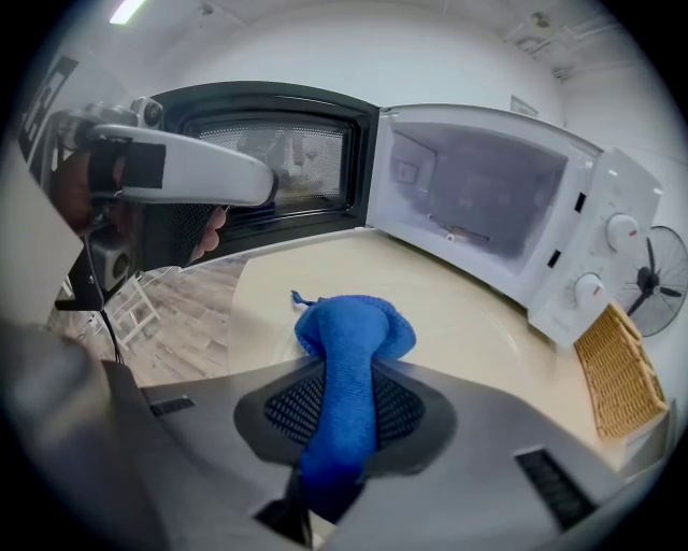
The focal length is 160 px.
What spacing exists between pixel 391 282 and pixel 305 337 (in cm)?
14.1

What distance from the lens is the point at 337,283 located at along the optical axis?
0.678 feet

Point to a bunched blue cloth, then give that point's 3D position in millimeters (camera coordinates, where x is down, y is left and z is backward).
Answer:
[355,334], at (37, -5, -101)

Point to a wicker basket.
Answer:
[618,371]

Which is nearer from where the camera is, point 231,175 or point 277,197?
point 231,175

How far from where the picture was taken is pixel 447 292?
0.684 ft

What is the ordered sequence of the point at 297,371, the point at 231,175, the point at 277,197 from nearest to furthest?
the point at 231,175, the point at 297,371, the point at 277,197

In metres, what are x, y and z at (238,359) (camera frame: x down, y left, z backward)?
(0.070, 0.092, -0.112)

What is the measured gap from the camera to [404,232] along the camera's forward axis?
0.295 meters

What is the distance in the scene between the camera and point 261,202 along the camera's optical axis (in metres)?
0.075

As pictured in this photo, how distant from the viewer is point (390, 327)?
0.115m

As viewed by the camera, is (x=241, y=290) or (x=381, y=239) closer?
(x=241, y=290)

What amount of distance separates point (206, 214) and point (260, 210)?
163 millimetres

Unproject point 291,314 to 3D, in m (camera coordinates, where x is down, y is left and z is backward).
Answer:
(0.040, 0.058, -0.159)

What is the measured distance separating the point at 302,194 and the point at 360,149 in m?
0.131

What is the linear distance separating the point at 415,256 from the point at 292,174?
251 mm

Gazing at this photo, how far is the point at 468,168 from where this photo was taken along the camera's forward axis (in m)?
0.326

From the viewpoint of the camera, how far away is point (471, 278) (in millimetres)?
241

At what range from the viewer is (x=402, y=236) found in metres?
0.301
